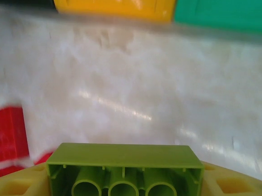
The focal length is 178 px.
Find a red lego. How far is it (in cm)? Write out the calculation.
Position in the image: (7, 134)
Opposite edges: (3, 108), (11, 159)
Size in the image = √((11 - 3)² + (159 - 108)²) = 52 px
Physical size ≈ 6.0 cm
Depth = focal length · physical size / size in the image = 178 · 6.0 / 52 = 20.5 cm
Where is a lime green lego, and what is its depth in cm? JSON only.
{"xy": [124, 165], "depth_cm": 7.1}
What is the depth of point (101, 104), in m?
0.20
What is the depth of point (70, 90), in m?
0.21
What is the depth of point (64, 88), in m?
0.21
